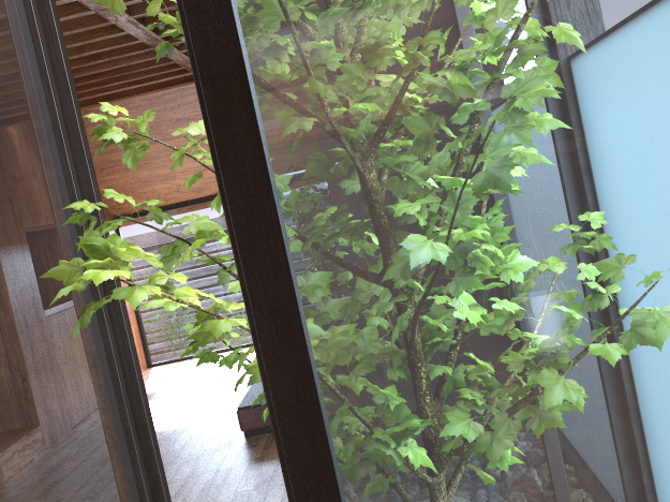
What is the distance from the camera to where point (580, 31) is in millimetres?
910

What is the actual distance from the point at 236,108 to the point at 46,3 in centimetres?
231

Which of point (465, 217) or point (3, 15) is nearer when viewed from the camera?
point (465, 217)

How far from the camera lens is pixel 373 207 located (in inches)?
36.6

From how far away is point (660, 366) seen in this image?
3.04 ft

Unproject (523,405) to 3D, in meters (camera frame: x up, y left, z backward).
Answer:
(-0.15, -0.18, -0.94)

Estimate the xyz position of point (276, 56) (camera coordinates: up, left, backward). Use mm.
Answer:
(189, 57, -923)

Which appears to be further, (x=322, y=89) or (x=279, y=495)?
(x=279, y=495)

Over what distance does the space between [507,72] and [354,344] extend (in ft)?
0.99

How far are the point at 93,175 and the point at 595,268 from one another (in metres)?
2.37

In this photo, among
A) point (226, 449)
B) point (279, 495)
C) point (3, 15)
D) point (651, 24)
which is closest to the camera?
point (651, 24)

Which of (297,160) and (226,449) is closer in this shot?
(297,160)

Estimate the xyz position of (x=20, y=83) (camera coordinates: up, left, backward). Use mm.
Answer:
(490, 918, -2759)

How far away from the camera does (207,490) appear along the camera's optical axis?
4663 mm

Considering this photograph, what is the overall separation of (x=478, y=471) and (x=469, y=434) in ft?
0.12

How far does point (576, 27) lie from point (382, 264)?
290mm

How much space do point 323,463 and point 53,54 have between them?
238cm

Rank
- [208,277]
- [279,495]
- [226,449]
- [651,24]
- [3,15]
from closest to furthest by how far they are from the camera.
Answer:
[651,24] < [3,15] < [279,495] < [226,449] < [208,277]

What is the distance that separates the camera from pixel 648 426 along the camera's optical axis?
93 centimetres

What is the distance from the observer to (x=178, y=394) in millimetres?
7600

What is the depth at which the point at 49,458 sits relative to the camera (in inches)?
93.6

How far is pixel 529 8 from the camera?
0.91m

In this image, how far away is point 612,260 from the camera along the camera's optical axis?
36.3 inches
